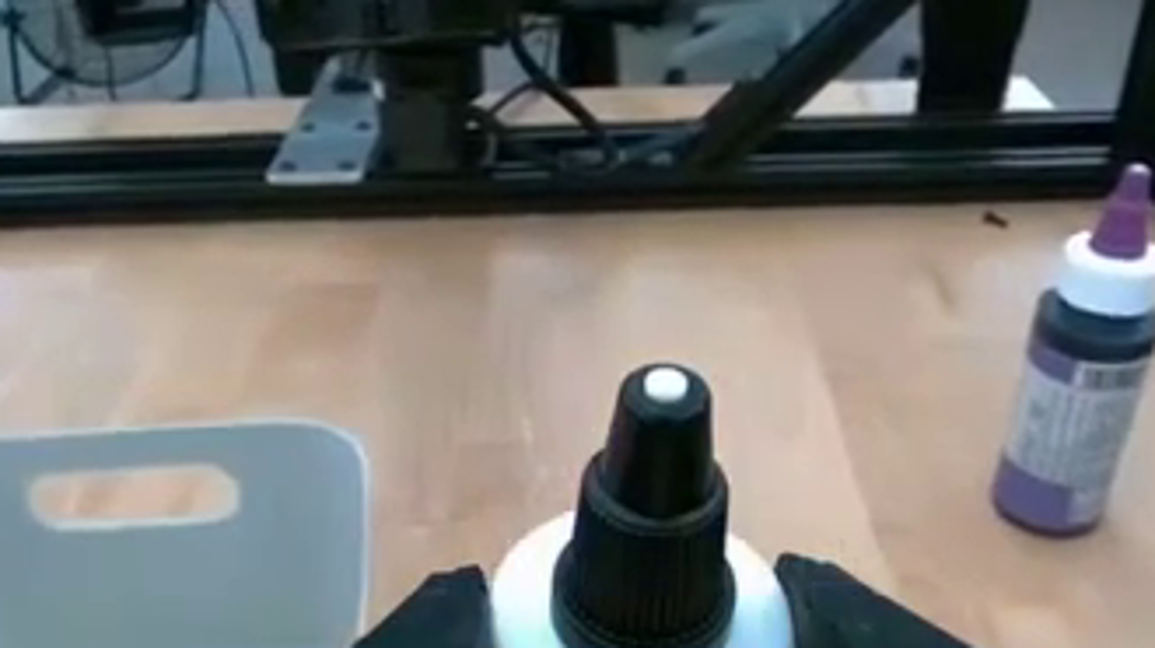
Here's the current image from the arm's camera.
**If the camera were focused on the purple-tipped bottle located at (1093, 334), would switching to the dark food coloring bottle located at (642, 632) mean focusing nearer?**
Yes

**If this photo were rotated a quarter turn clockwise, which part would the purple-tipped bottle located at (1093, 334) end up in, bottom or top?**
Bottom

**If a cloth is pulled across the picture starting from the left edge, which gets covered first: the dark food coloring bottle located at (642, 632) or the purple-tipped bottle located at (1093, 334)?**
The dark food coloring bottle

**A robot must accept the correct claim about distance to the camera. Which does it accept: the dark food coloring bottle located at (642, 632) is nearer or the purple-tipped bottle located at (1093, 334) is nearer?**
The dark food coloring bottle is nearer

